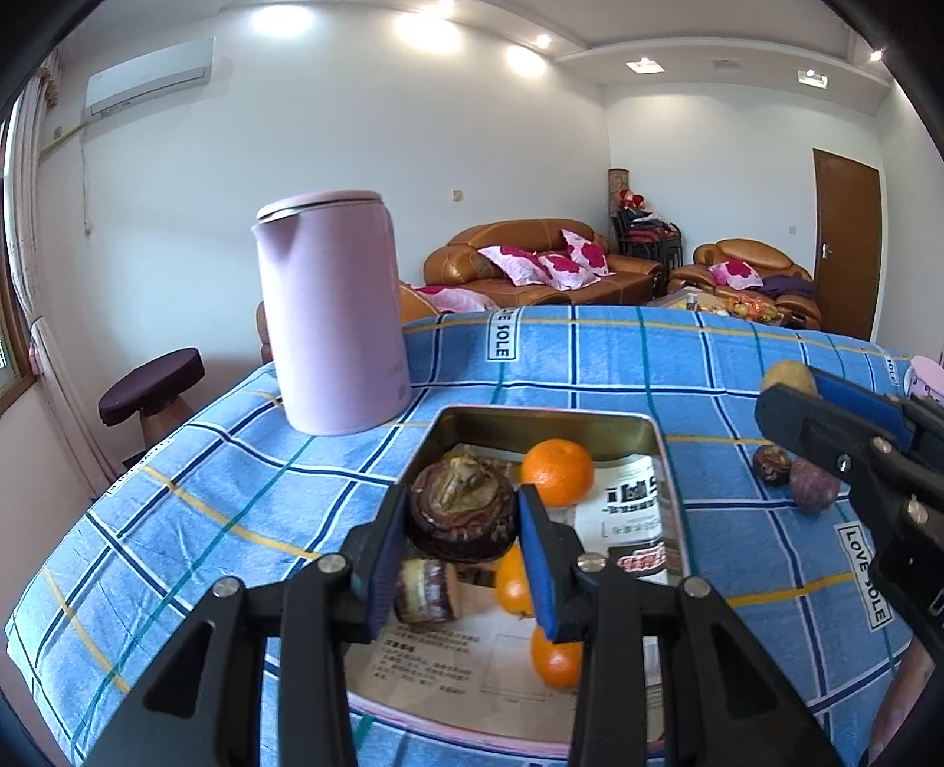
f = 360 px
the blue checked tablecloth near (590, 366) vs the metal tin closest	The metal tin.
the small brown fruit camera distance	14 centimeters.
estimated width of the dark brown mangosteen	3 centimeters.
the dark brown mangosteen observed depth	10 centimeters.
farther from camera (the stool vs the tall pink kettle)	The stool.
